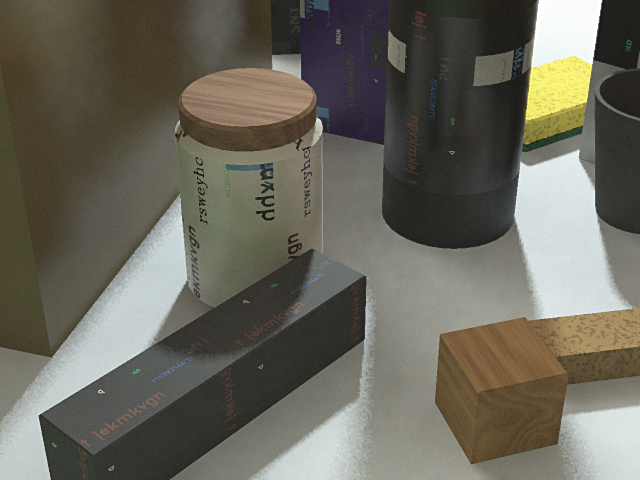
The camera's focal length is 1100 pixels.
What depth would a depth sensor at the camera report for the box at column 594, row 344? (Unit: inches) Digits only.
23.0

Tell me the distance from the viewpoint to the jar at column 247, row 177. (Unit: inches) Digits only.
22.9

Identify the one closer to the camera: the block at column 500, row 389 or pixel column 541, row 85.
block at column 500, row 389

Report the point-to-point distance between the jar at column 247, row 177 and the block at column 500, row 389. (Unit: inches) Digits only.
6.8

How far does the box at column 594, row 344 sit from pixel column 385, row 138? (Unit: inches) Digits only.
7.7

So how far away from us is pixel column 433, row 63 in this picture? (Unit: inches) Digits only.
24.9

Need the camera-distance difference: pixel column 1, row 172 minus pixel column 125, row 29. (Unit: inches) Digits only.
-3.4

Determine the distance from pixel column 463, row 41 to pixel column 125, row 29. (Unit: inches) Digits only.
7.6

